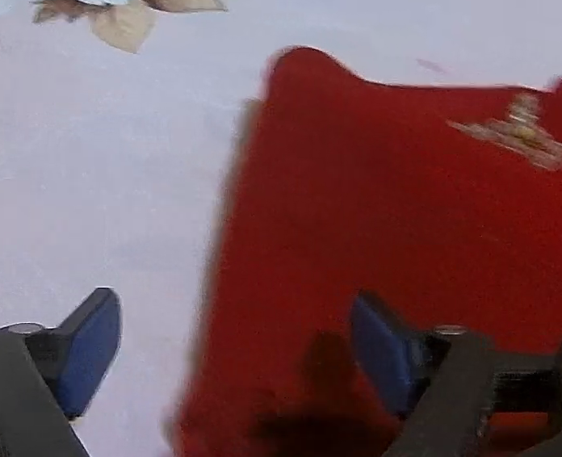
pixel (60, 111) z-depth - 0.233 m
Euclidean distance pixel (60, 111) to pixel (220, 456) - 0.155 m
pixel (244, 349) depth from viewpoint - 0.172 m
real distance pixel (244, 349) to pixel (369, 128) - 0.091 m
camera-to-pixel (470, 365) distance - 0.095 m
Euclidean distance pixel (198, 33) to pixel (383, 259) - 0.159 m
